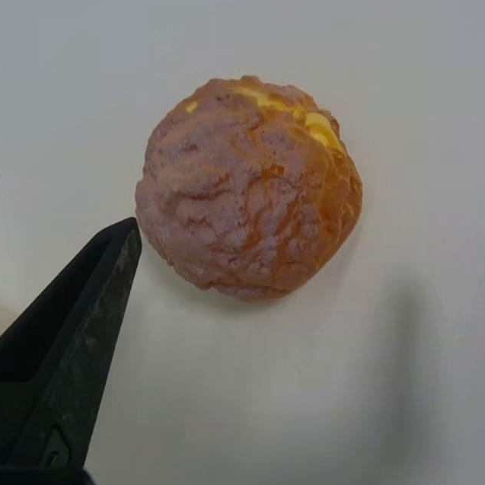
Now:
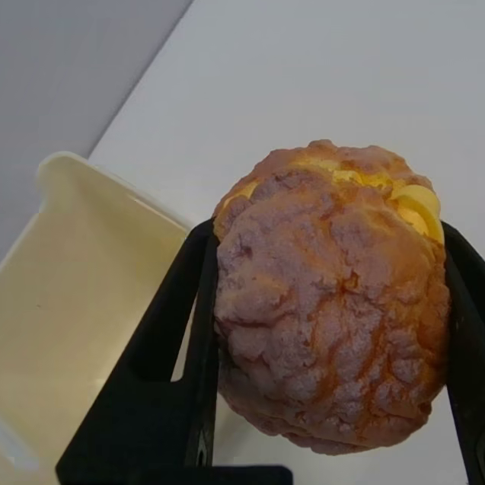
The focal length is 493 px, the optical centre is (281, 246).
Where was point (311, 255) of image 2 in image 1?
moved
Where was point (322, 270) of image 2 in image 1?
moved
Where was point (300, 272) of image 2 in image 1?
moved
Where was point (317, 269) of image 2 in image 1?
moved
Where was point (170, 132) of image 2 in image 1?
out of view
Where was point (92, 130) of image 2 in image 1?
out of view
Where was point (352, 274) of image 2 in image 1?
moved
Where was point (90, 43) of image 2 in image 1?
out of view
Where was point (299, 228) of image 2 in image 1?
moved
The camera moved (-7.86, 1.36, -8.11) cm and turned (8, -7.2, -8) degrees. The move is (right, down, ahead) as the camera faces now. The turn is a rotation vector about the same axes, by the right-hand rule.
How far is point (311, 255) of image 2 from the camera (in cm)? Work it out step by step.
Match in image 1: it moved, so can't triangulate
Estimated depth ≈ 10.0 cm
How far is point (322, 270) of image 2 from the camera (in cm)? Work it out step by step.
Match in image 1: it moved, so can't triangulate
Estimated depth ≈ 9.7 cm
